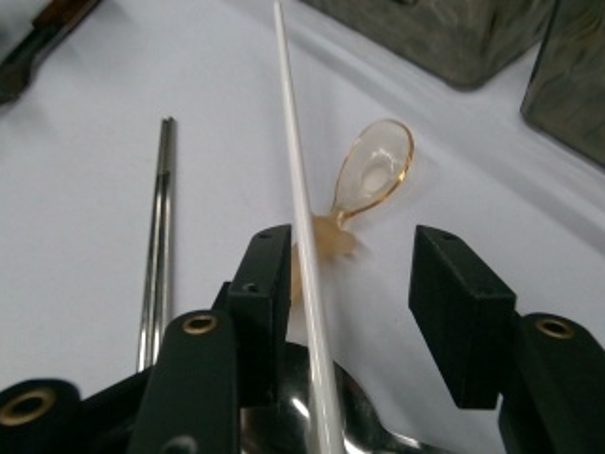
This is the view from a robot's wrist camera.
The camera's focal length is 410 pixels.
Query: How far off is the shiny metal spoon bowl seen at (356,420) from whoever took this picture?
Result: It's 126 millimeters away.
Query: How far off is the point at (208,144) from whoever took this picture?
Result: It's 210 millimeters away.
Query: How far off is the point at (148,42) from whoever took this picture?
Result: It's 273 millimeters away.
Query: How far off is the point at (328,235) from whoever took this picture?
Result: It's 156 millimeters away.
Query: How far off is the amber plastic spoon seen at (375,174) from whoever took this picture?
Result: It's 177 millimeters away.
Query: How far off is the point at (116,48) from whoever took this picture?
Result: It's 277 millimeters away.
